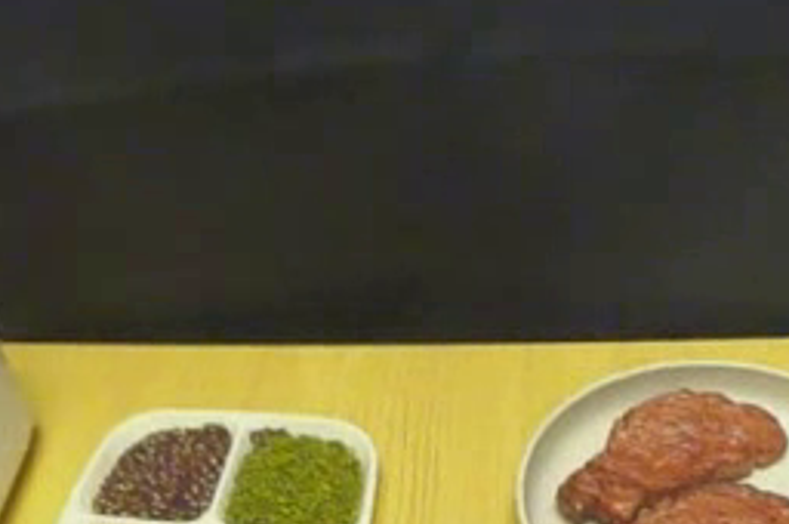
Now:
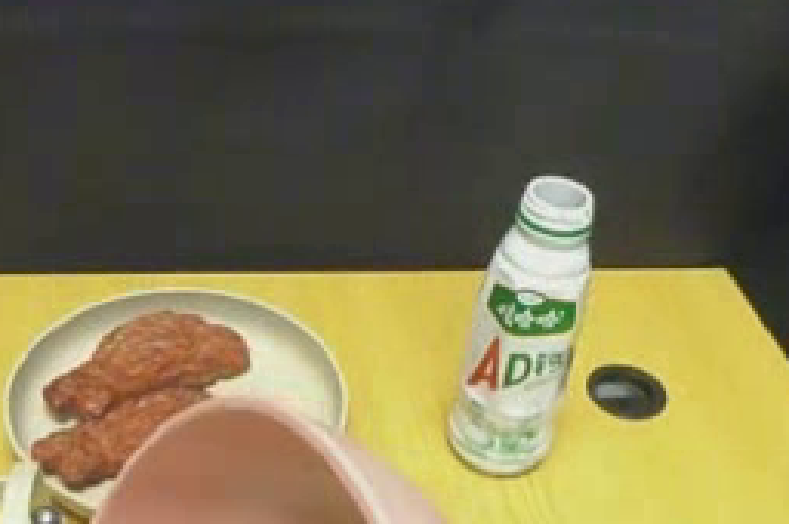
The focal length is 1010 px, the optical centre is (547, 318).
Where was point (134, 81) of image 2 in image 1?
[633, 116]
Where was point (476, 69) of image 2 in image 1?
out of view
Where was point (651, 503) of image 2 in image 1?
out of view
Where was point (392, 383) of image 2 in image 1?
out of view
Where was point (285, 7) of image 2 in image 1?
out of view
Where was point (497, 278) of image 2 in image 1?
out of view
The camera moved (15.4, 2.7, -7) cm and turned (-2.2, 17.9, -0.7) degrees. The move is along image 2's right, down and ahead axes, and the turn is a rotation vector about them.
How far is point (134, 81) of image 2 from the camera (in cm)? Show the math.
Match in image 1: (633, 116)
Lens distortion: too large to triangulate
Depth ~ 62.8 cm
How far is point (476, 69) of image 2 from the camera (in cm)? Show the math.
Match in image 1: out of view, so can't triangulate
Depth ~ 69.1 cm
